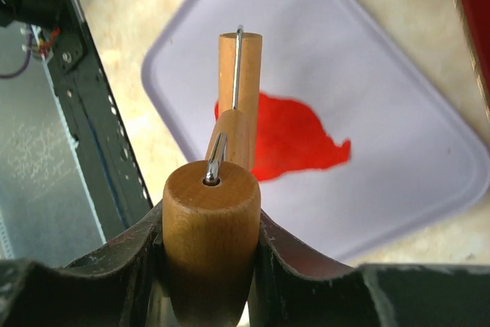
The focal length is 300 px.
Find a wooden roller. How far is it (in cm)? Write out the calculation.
Position in the image: (212, 190)
Edges: (163, 196), (259, 196)
Size in pixels = 259 - 163 = 96 px
True size: about 2.9 cm
Distance = focal length * true size / size in pixels = 300 * 2.9 / 96 = 9.1 cm
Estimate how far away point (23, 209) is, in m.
0.60
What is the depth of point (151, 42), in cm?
37.3
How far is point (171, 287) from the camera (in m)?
0.10
